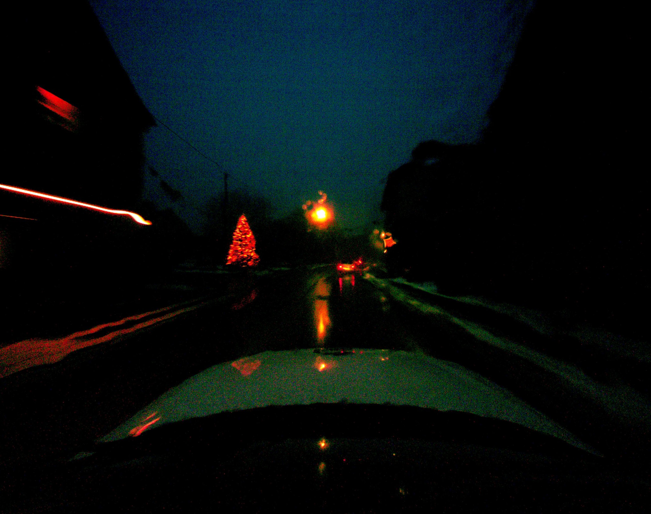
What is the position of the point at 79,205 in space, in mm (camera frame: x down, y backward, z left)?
(-945, -4631, 4759)

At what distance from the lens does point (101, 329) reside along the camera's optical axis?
4.69 m

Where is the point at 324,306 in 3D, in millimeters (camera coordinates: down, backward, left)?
(1540, -7419, 185)

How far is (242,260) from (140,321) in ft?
56.3

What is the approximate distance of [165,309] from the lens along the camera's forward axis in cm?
608

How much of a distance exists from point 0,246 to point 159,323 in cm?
292

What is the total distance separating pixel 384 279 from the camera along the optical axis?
15611 mm

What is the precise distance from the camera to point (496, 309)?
6246 millimetres

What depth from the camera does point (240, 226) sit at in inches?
888

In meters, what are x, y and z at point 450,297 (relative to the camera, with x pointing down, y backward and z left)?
(1.42, -8.29, -4.08)

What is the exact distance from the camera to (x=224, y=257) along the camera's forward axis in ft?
83.2

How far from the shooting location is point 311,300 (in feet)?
28.7

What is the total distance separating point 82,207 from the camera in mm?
4822

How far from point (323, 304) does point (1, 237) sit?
687 cm

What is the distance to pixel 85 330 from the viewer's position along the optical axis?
4607mm
